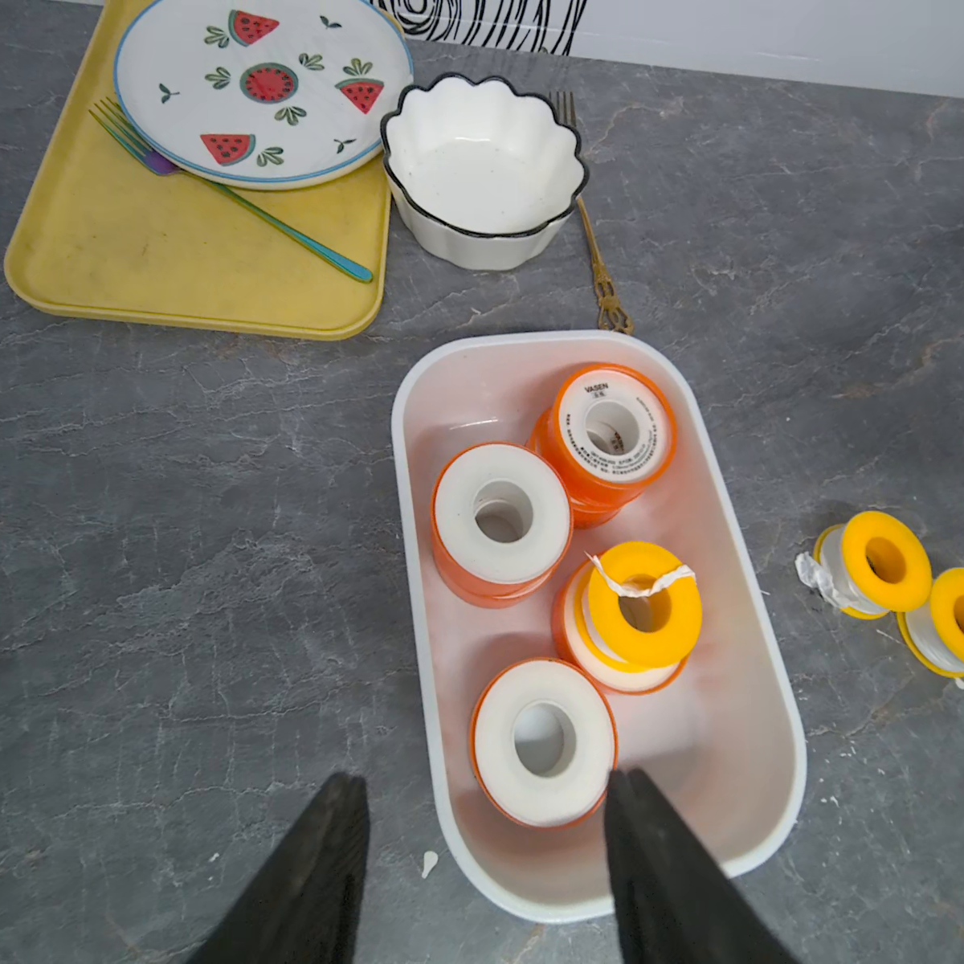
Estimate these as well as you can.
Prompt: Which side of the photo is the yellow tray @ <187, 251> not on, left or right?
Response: Right

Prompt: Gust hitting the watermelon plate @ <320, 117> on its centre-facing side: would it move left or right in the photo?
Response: Left

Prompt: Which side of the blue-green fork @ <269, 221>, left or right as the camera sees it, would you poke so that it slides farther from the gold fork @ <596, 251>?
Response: Right

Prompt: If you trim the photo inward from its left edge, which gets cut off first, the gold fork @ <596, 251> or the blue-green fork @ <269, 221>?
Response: The blue-green fork

